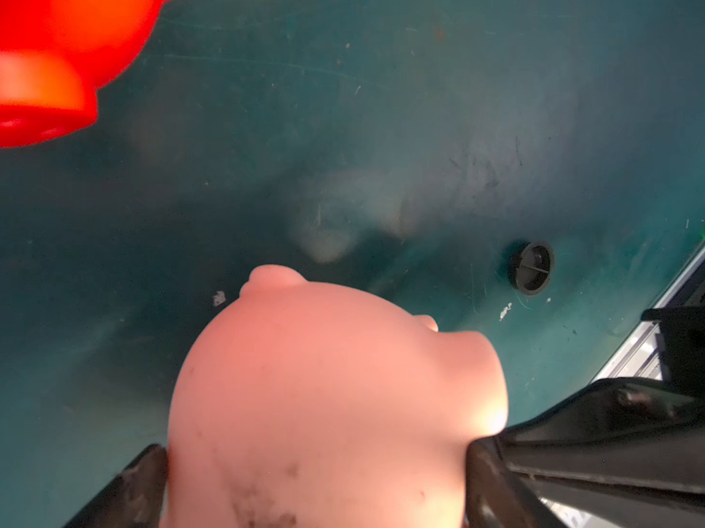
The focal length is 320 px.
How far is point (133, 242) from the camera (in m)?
0.13
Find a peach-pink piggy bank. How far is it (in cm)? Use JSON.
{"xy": [331, 409], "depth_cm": 8.1}
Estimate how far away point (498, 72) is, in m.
0.18
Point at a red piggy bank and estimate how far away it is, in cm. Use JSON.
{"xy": [11, 60], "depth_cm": 5.8}
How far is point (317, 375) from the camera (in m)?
0.08
